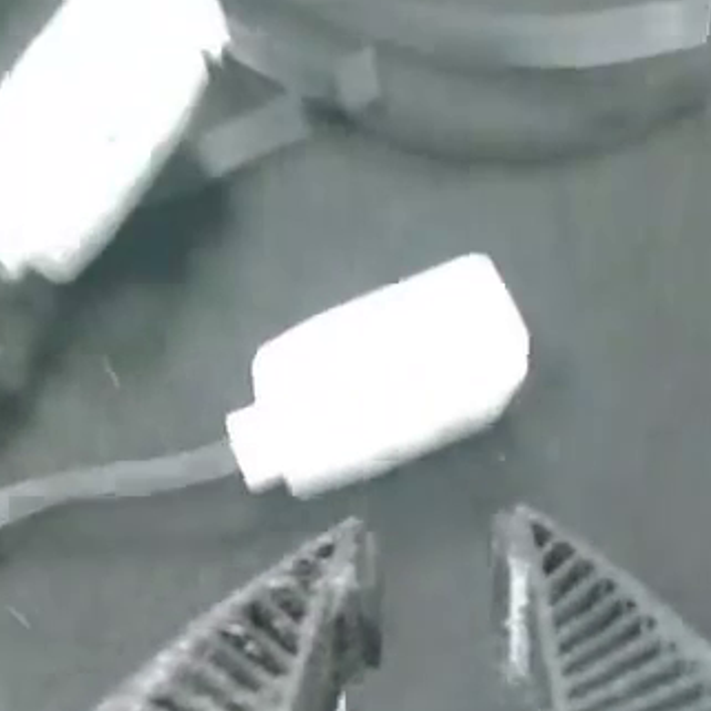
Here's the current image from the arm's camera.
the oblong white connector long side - 5.9 centimeters
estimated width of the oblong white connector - 3.2 centimeters
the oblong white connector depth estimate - 18.3 centimeters
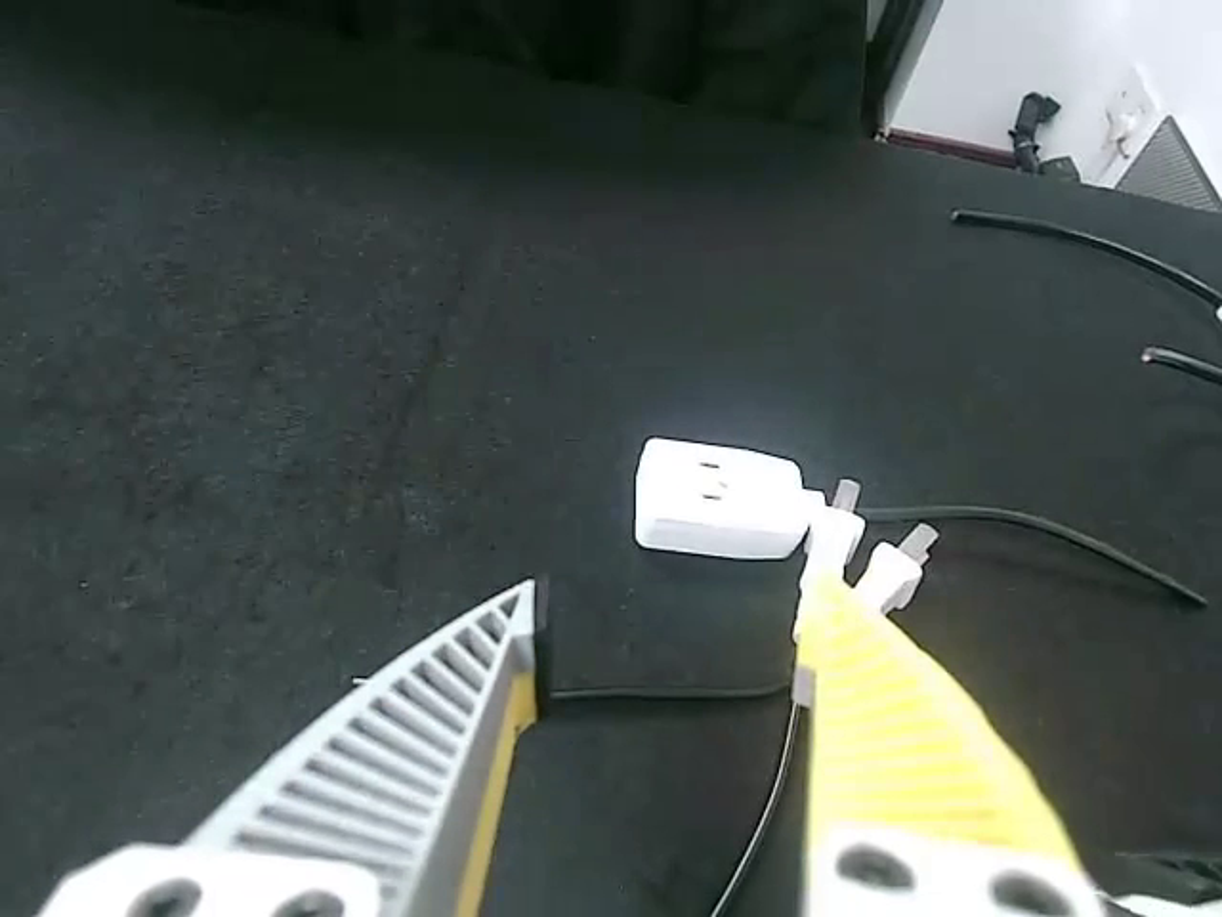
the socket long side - 5.3 centimeters
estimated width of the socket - 3.3 centimeters
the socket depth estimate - 25.1 centimeters
